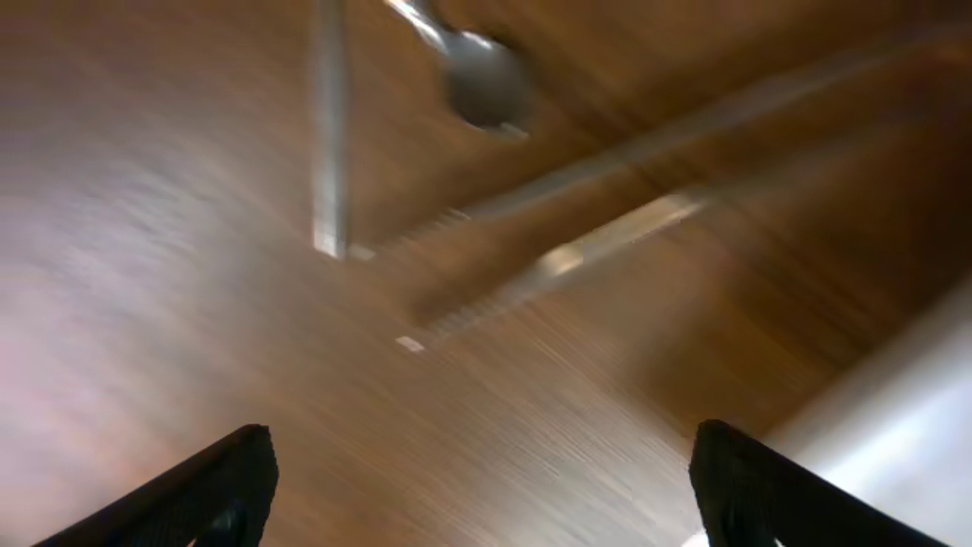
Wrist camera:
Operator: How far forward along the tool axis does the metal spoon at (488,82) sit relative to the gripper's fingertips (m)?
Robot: 0.122
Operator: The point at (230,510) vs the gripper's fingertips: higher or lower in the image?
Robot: lower
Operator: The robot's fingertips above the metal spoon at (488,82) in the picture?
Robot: no
